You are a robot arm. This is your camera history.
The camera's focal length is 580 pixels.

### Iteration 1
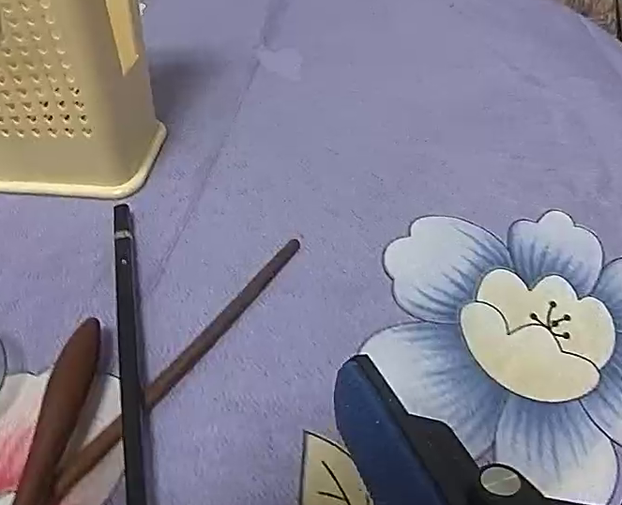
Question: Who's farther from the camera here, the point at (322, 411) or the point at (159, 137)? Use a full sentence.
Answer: Of the two, the point at (322, 411) and the point at (159, 137), the farther is the point at (159, 137).


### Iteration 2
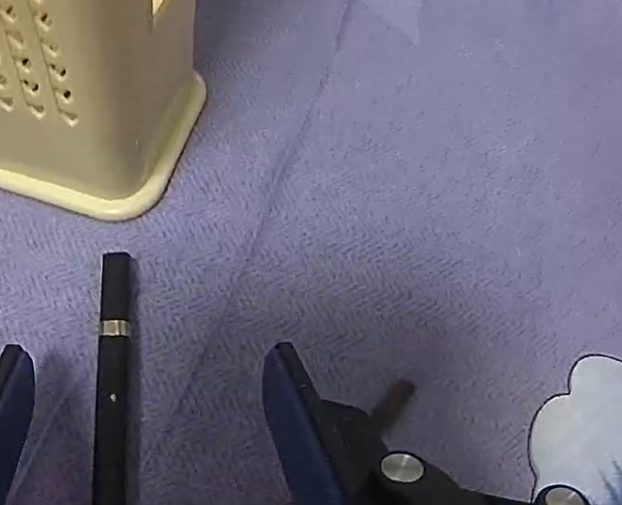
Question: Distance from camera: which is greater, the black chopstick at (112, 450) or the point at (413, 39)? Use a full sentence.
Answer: Of the two, the black chopstick at (112, 450) and the point at (413, 39), the farther is the point at (413, 39).

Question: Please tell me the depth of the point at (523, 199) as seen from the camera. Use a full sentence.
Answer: The point at (523, 199) lies at roughly 17.7 cm from the camera.

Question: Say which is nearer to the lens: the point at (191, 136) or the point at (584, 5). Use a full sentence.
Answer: From the camera's viewpoint, the closer of the point at (191, 136) and the point at (584, 5) is the point at (191, 136).

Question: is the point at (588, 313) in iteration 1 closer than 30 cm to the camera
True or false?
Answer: True.

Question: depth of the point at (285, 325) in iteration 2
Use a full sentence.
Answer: The photo places the point at (285, 325) in iteration 2 at a depth of 14.4 cm.

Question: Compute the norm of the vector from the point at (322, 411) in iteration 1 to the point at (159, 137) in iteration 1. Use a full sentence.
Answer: The distance of the point at (322, 411) in iteration 1 from the point at (159, 137) in iteration 1 is about 17.2 cm.

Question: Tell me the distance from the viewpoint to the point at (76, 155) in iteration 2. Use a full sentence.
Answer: Measured from the camera, the point at (76, 155) in iteration 2 is 13.3 cm away.

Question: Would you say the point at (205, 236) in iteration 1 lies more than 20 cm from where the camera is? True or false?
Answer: True.

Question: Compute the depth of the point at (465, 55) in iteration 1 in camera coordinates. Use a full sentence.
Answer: The point at (465, 55) in iteration 1 sits 35.1 cm from the camera.

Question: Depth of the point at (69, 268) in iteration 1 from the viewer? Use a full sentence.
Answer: The camera is separated from the point at (69, 268) in iteration 1 by 23.0 cm.

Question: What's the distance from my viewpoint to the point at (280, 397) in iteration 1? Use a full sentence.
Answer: Looking through the camera, the point at (280, 397) in iteration 1 is about 19.3 cm away.

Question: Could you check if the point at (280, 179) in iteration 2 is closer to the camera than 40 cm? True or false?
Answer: True.

